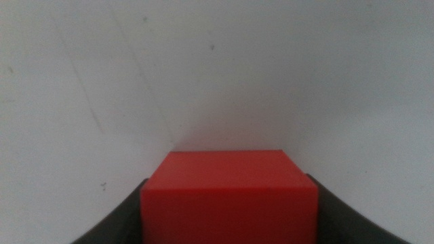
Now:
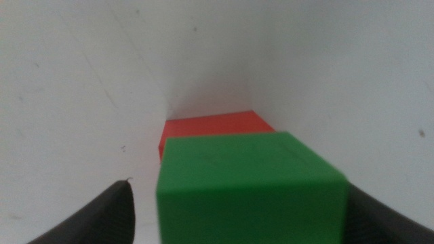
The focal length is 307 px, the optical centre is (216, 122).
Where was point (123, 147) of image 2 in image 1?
[104, 184]
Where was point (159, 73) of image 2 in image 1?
[162, 95]
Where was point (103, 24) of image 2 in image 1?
[101, 29]
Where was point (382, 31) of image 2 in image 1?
[431, 74]
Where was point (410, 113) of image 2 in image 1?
out of view
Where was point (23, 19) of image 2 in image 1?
[2, 13]
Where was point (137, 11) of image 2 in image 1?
[144, 18]
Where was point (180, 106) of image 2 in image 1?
[182, 138]
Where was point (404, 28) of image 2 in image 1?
out of view
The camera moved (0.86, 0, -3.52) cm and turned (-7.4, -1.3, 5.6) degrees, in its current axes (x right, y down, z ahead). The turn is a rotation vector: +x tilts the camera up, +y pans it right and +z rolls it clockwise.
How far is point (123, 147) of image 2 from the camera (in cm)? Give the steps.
Match in image 1: (104, 184)
Lens distortion: small
Without the rotation = (104, 184) rotated by (7.4, 1.3, -5.6) degrees = (118, 153)
Disparity in y = 153 − 147 = 6 px, too small to triangulate
Depth by eye ≈ 17.8 cm
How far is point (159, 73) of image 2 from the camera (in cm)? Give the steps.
Match in image 1: (162, 95)
Lens distortion: small
Without the rotation = (162, 95) rotated by (7.4, 1.3, -5.6) degrees = (164, 60)
Disparity in y = 60 − 73 = -13 px
Pixels from centre = 60 − 122 = -62 px
Depth = (focal length × move down − pixels from centre × move ahead) ÷ disparity = (307 × 0 − (-62) × (-3.52)) ÷ (-13) = (0 − 218.24) ÷ (-13) = -218.24 ÷ (-13) = 16.8 cm
